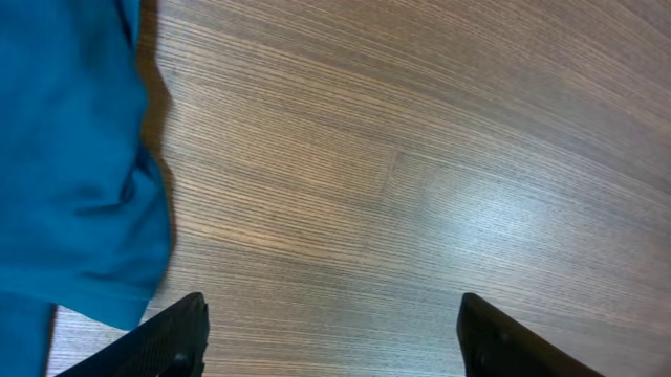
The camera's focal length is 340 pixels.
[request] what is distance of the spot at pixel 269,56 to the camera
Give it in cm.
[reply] 22.7 cm
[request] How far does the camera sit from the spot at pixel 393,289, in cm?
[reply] 28.4 cm
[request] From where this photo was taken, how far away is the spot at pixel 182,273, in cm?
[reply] 23.5 cm
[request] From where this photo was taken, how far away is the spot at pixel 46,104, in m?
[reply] 0.166 m
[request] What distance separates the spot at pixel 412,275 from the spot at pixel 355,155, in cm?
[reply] 11.4 cm
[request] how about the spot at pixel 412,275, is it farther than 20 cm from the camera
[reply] yes
